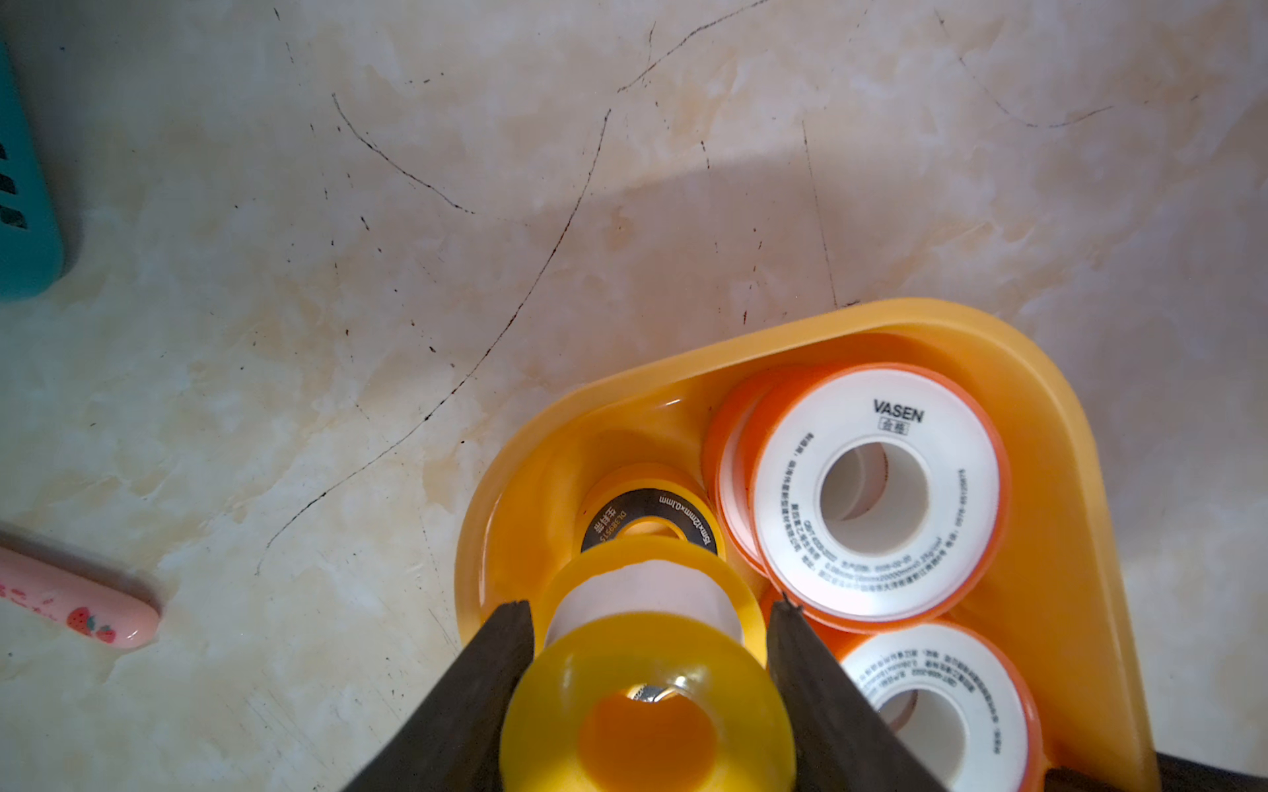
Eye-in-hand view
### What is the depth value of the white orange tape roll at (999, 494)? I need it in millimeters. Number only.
122

